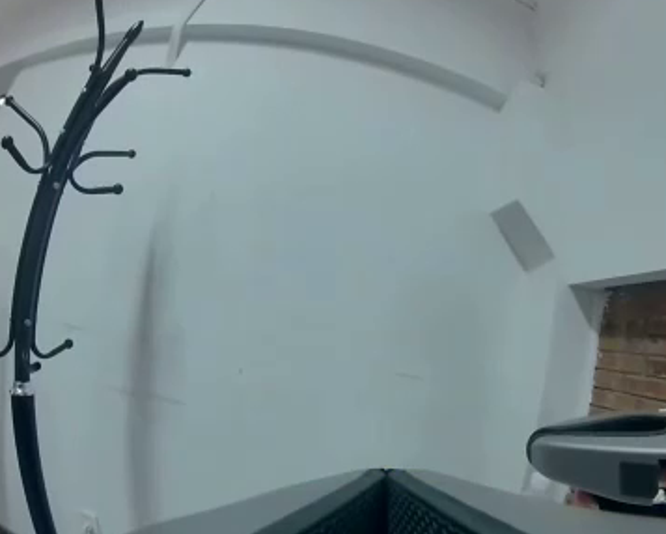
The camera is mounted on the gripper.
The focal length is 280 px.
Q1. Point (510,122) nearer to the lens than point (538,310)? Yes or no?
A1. no

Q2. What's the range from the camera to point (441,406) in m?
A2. 0.728 m

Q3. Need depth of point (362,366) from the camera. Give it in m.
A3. 0.752 m

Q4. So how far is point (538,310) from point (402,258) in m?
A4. 0.471 m

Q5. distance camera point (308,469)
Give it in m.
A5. 0.671 m

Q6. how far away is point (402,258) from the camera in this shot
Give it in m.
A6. 0.832 m

